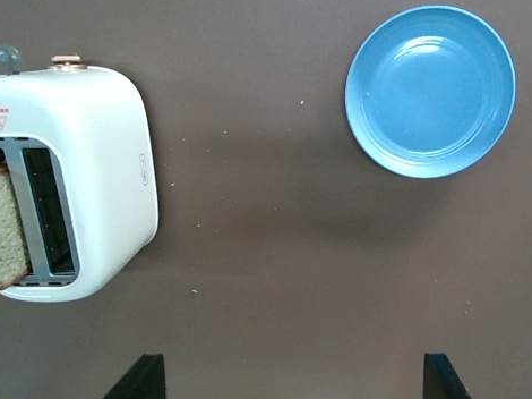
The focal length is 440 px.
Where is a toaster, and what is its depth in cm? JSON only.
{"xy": [67, 128], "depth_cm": 38.7}
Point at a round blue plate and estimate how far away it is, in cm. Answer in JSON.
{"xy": [431, 84], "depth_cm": 52.4}
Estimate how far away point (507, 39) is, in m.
0.513
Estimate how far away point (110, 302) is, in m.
0.628
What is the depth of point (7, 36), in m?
0.512
